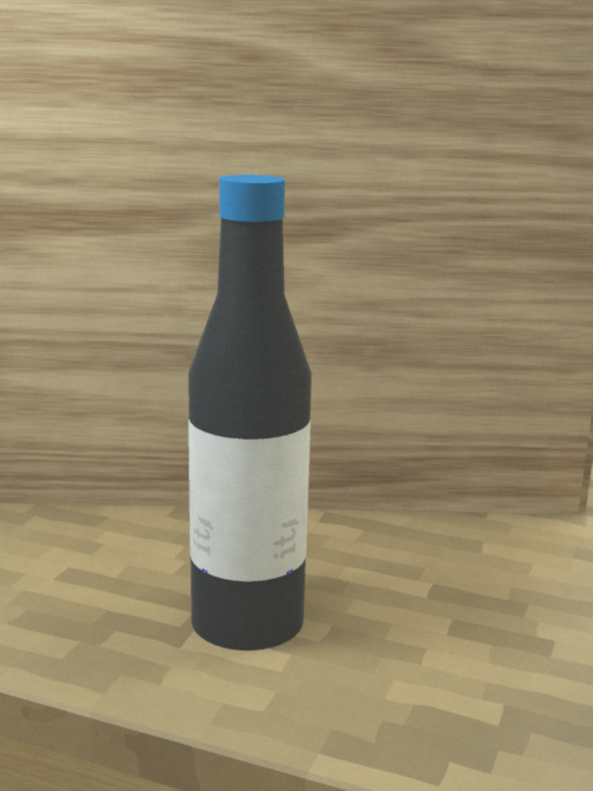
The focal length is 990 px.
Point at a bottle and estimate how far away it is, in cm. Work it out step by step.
Pixel: (249, 435)
Opposite edges: (250, 174), (250, 650)
Span in the image = 650 - 174 = 476 px
True span ≈ 23.4 cm
Distance from the camera = focal length × true span / span in the image = 990 × 23.4 / 476 = 48.7 cm
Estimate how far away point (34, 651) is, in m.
0.495
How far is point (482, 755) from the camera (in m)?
0.431
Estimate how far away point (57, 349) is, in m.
0.616
